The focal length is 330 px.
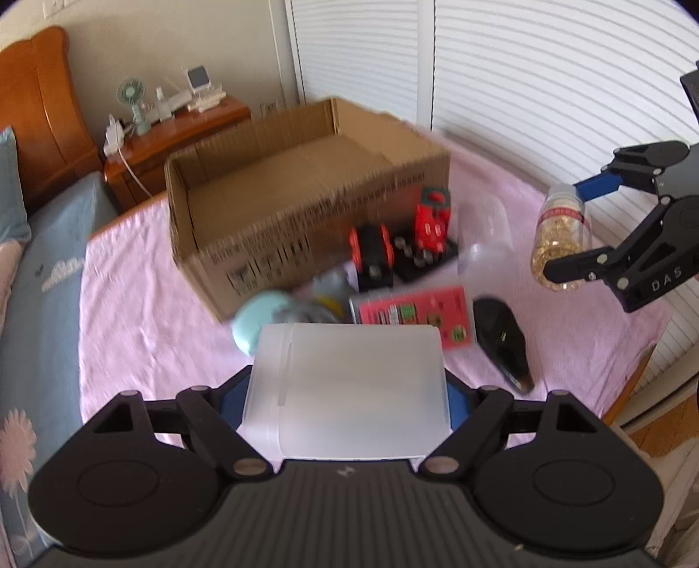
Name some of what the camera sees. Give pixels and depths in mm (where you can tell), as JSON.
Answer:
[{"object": "frosted white plastic box", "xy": [345, 389], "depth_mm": 118}, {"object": "clear jar", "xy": [492, 238]}, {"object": "bottle", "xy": [562, 243], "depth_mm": 171}, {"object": "black case", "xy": [503, 343], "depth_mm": 218}]

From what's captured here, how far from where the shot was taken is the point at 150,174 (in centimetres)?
77.0

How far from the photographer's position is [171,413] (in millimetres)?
80

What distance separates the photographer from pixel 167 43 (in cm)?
78.6

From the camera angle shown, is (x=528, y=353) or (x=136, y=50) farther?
(x=136, y=50)

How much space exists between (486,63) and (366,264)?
20.92 inches

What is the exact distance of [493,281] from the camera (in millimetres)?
236

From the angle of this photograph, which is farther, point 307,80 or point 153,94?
point 307,80

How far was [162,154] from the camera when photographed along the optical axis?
755 millimetres

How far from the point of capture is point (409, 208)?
28.8 centimetres

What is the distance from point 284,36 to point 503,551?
4.821 ft

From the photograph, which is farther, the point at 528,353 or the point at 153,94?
the point at 153,94

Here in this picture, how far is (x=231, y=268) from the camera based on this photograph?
0.759 feet

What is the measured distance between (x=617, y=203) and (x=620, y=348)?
0.338m

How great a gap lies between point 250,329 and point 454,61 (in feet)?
2.118

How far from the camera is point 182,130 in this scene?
0.766 m

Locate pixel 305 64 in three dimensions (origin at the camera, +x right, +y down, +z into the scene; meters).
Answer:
(-0.154, -0.903, 1.042)

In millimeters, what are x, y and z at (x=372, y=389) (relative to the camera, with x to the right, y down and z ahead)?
(10, 36, 117)
